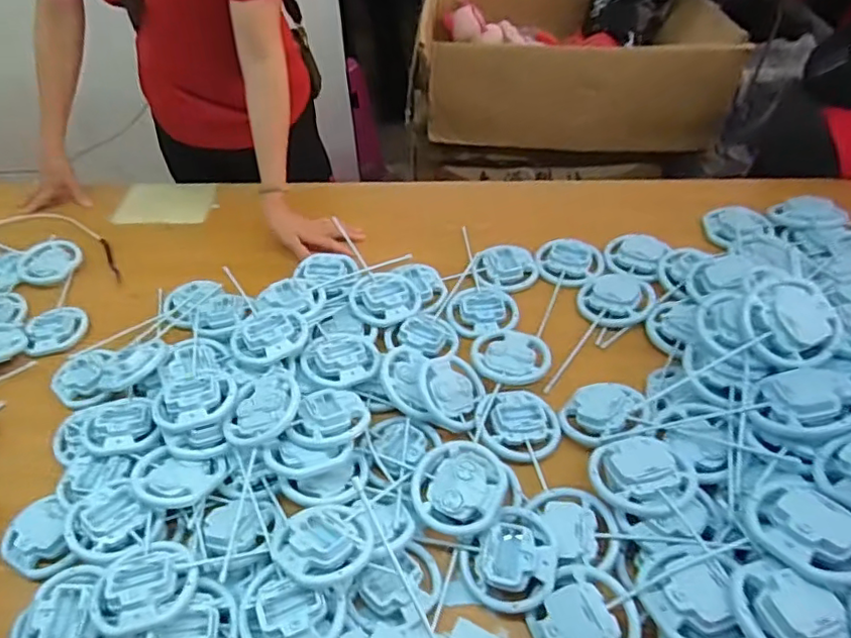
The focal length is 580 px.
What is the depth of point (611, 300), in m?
0.839
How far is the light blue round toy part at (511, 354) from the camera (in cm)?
78.9
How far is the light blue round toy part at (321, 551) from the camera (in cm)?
59.4
